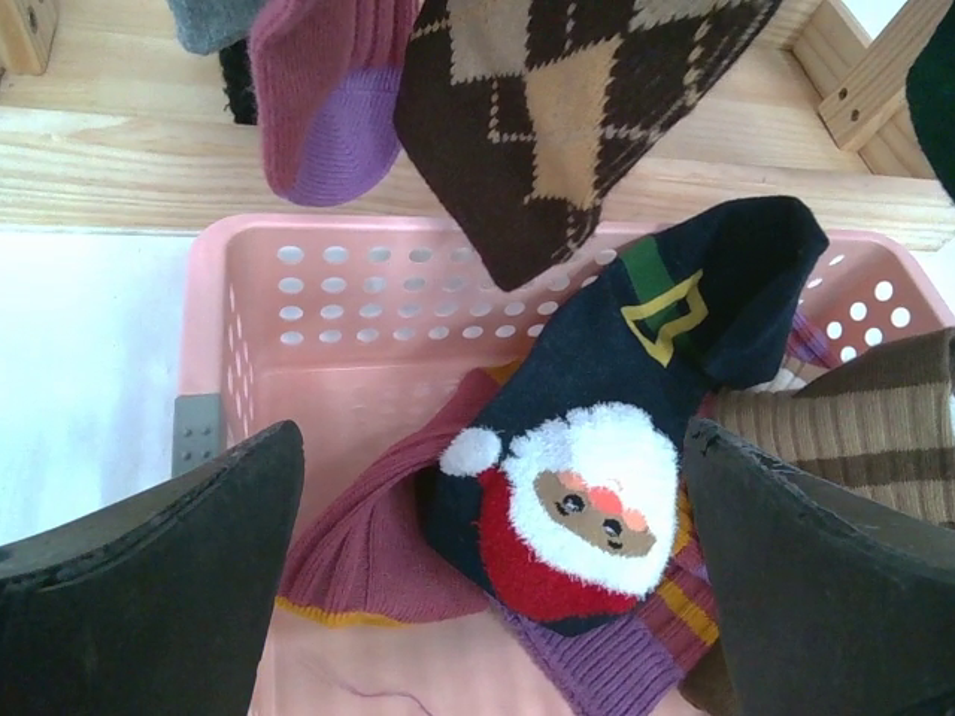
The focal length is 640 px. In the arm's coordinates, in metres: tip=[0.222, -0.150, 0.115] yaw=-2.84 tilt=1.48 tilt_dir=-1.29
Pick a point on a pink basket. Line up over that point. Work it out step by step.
Pink basket: pixel (348, 312)
Spot straight below the gripper: (427, 553)
Error right in the image ≈ -0.038 m
Error up in the image ≈ 0.085 m
Image right, in the arm's axes = (cos(yaw), sin(yaw)) = (cos(-2.84), sin(-2.84)) = (-0.955, -0.297)
Image up, in the arm's axes = (-sin(yaw), cos(yaw)) = (0.297, -0.955)
Move = error right × image right + error up × image up = -0.038 × (-0.955, -0.297) + 0.085 × (0.297, -0.955) = (0.062, -0.070) m
New position = tip + move = (0.222, -0.150) + (0.062, -0.070) = (0.284, -0.220) m
Distance to move = √(0.062² + (-0.070)²) = 0.094 m
Lined up already (within 0.02 m)? 0.094 ≥ 0.02, so no
